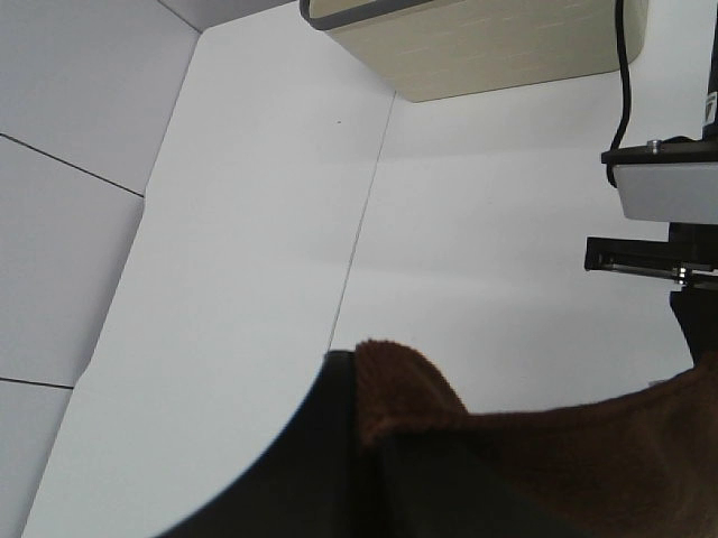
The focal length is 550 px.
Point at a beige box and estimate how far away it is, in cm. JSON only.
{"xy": [482, 46], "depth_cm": 61.6}
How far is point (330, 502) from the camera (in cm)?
6.5
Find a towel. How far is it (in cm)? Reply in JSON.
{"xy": [415, 387], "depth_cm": 9.8}
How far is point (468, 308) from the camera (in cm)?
63.5
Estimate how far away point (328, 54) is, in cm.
92.9
